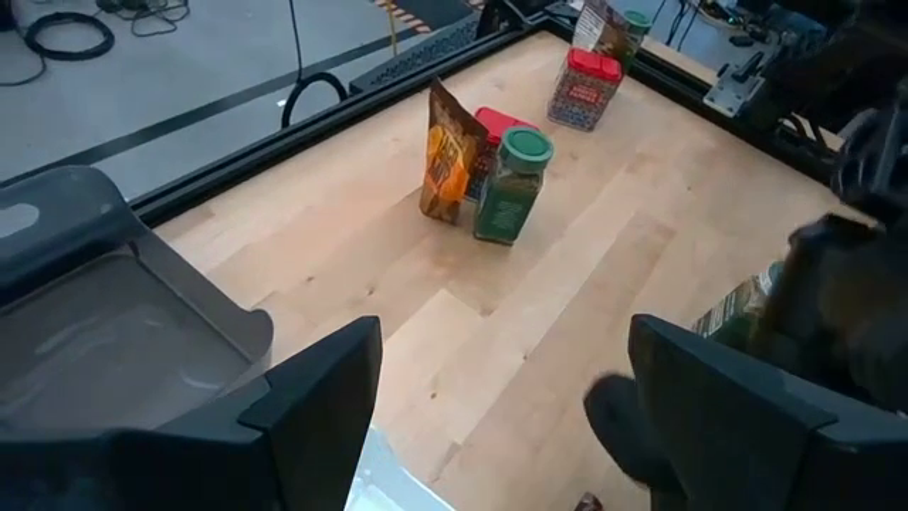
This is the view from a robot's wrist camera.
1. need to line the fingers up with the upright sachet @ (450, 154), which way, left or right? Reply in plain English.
I'm going with left.
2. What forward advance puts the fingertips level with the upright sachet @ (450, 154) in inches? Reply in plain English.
Around 12.1 inches to go.
